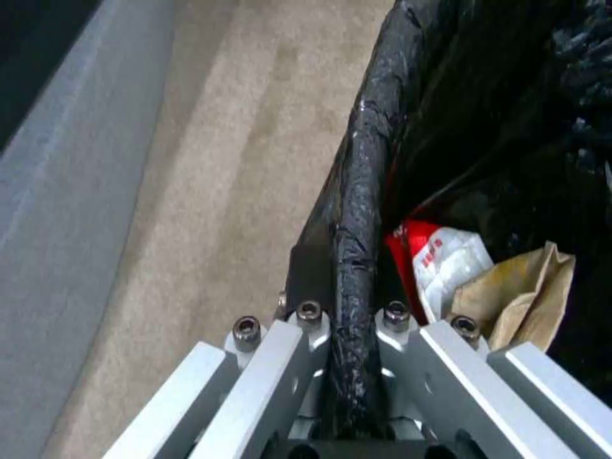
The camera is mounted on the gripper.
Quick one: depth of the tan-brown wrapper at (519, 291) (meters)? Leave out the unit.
0.221
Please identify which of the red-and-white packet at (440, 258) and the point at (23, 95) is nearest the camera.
red-and-white packet at (440, 258)
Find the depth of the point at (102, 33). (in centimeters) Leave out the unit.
40.7
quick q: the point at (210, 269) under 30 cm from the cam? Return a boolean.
False
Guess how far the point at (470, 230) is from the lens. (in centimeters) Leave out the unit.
26.1
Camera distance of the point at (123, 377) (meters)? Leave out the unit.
0.411
